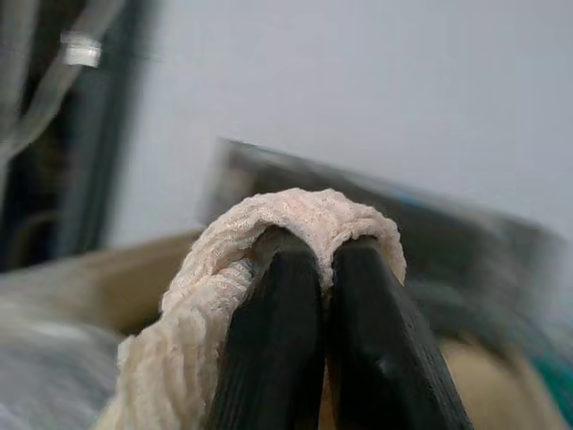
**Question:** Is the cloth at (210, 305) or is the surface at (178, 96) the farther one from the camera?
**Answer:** surface at (178, 96)

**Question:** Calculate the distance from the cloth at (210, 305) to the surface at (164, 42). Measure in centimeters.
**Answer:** 89.4

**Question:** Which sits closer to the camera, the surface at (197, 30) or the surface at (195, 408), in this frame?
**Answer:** surface at (195, 408)

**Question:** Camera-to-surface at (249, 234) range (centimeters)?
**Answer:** 9.3

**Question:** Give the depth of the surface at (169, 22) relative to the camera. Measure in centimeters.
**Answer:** 82.4

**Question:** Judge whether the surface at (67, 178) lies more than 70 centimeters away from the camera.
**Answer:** yes

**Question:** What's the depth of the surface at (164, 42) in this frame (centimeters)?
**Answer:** 82.7

